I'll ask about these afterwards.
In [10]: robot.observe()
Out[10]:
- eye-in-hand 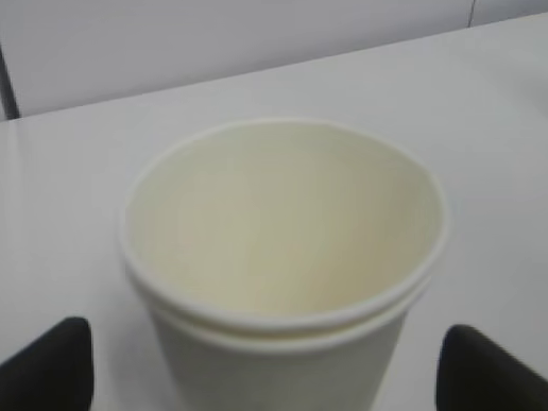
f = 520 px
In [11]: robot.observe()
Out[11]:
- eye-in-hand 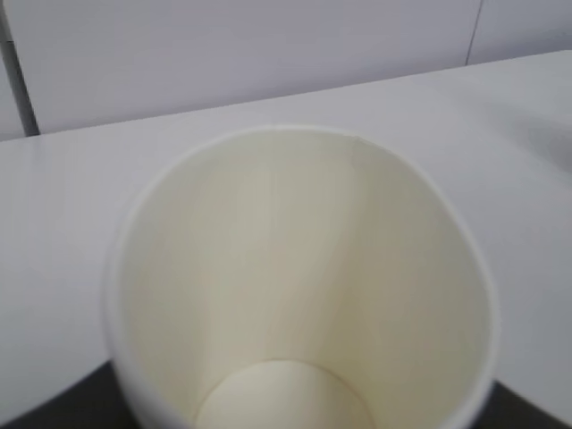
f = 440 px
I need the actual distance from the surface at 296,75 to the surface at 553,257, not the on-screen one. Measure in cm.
23.2 cm.

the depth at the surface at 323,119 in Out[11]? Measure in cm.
31.7 cm.

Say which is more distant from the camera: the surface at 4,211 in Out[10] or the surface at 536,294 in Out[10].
The surface at 4,211 in Out[10].

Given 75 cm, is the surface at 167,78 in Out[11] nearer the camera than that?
Yep.

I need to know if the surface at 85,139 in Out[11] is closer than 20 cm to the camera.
Nope.

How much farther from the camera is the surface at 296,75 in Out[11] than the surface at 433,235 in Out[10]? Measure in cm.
12.9 cm.

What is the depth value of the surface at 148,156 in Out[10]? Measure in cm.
29.0 cm.

